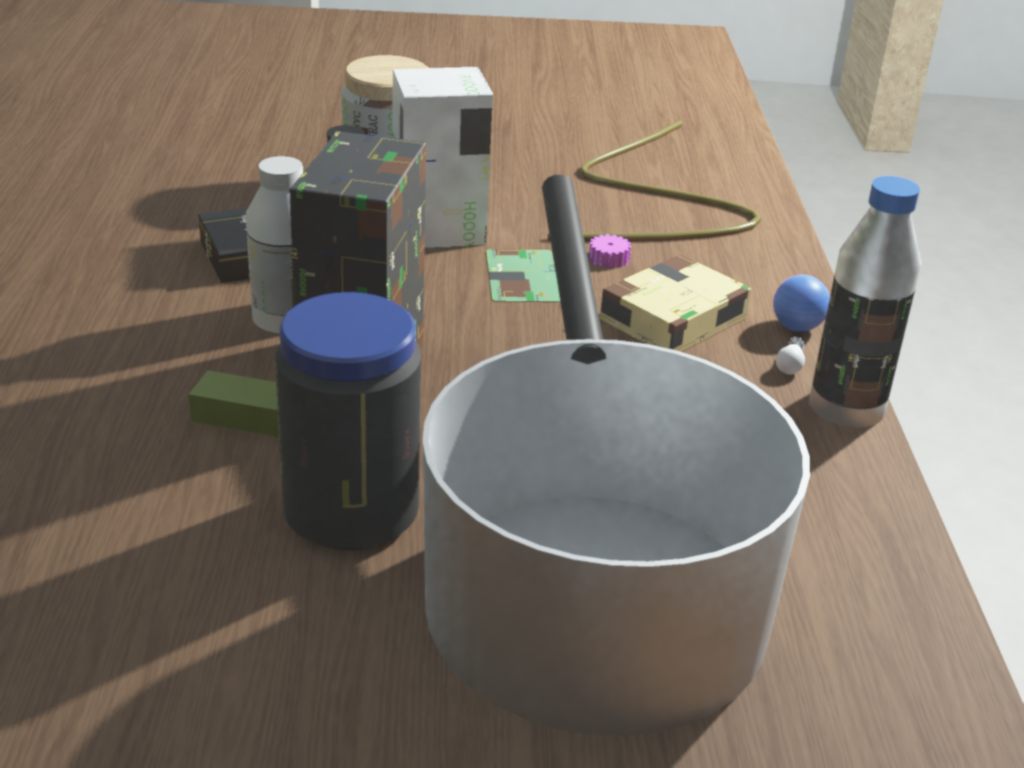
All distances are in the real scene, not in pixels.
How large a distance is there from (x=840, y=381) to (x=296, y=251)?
14.67 inches

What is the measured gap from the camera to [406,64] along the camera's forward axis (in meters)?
1.158

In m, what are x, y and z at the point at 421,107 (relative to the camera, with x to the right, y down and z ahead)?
(-0.070, -0.215, 1.050)

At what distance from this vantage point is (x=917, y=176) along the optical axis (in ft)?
11.238

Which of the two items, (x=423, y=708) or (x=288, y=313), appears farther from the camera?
(x=288, y=313)

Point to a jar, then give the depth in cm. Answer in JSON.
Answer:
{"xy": [349, 419], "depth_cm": 73.5}

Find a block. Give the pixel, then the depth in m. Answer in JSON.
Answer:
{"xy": [235, 403], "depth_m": 0.878}

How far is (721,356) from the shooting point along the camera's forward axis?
997 millimetres

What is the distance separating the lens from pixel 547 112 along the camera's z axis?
54.51 inches

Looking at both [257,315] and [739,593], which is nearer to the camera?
[739,593]

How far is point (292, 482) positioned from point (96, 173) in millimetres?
555

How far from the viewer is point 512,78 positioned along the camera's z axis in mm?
1462

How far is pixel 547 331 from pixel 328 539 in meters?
0.298

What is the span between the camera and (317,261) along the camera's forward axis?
2.824 feet

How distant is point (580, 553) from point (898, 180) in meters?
0.318

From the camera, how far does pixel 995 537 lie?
2.206m

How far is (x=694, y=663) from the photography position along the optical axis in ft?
2.182

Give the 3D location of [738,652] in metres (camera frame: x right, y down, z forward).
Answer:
(0.115, 0.136, 0.684)

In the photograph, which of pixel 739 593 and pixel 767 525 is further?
pixel 767 525
